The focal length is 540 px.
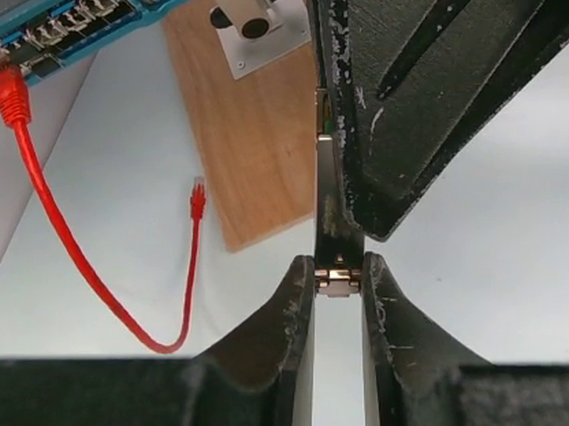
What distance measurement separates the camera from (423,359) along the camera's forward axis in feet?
0.258

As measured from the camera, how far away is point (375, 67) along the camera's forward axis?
123 millimetres

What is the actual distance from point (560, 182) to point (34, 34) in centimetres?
39.5

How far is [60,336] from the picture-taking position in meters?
0.582

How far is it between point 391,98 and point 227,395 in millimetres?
99

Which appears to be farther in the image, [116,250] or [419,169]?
[116,250]

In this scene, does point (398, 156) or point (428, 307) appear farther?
point (428, 307)

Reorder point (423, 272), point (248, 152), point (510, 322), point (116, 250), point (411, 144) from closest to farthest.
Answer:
point (411, 144) < point (510, 322) < point (423, 272) < point (248, 152) < point (116, 250)

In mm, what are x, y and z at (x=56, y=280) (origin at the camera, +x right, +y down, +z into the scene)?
(-241, 72, 601)

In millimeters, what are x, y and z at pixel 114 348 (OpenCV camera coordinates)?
(-168, 136, 555)

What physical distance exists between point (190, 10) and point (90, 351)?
0.379 metres

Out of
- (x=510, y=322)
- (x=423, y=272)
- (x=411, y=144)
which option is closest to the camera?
(x=411, y=144)

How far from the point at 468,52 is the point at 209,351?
0.091m

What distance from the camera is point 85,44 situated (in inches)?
11.12

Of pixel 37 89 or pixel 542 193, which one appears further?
pixel 37 89

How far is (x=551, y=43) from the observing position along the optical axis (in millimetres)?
120

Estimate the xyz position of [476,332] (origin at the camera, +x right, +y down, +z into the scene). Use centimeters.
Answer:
(16.0, 10.0, 43.1)

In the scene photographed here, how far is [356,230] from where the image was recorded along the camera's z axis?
142 mm

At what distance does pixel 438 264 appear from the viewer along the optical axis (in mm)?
455

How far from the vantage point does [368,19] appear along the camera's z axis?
118 millimetres

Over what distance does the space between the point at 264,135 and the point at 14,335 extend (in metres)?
0.345

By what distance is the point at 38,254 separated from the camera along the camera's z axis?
618 mm
